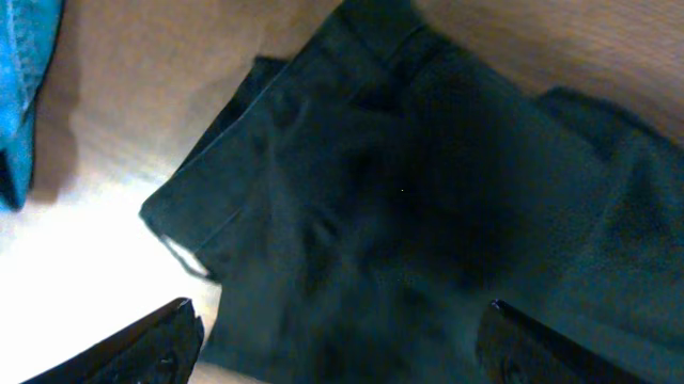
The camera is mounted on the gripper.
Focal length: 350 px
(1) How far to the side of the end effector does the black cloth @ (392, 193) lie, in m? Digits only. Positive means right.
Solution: +0.034
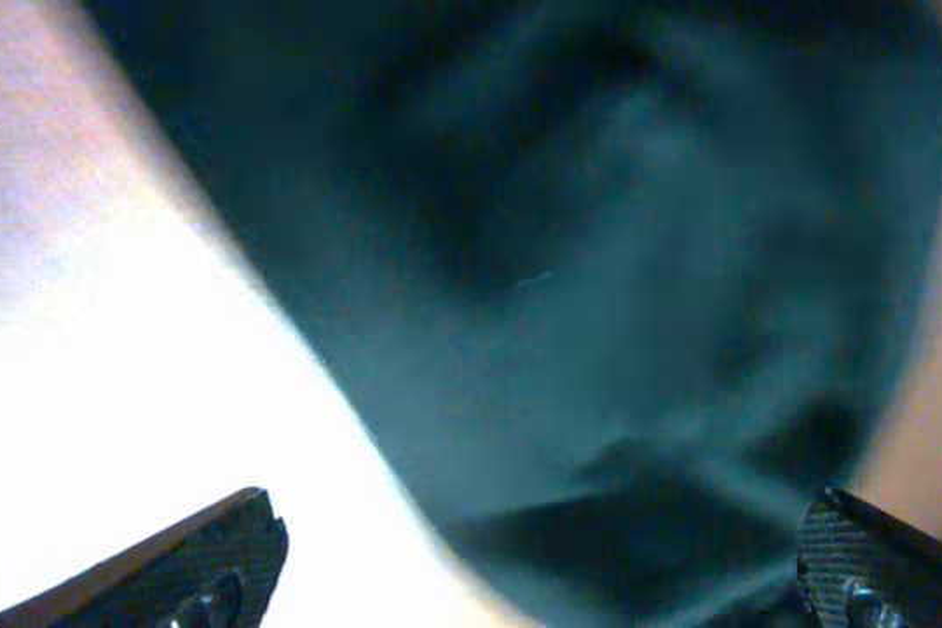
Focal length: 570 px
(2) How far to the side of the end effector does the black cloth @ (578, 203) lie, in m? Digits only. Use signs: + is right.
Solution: +0.010
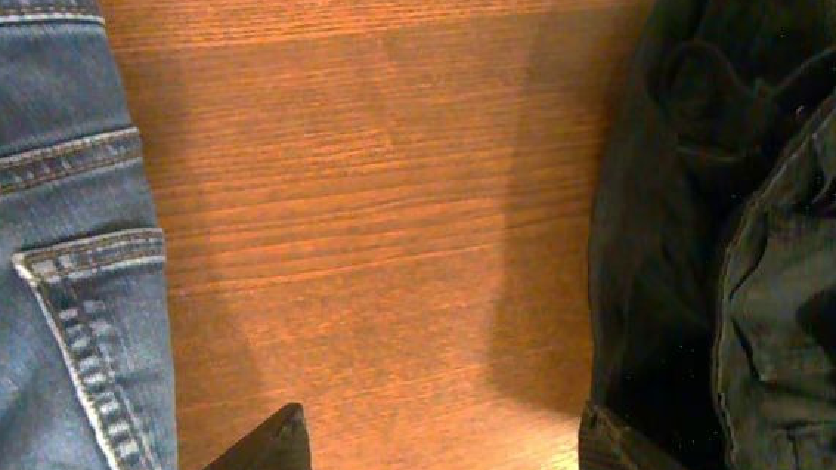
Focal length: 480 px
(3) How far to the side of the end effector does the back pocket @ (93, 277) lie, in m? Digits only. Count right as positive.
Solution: -0.120
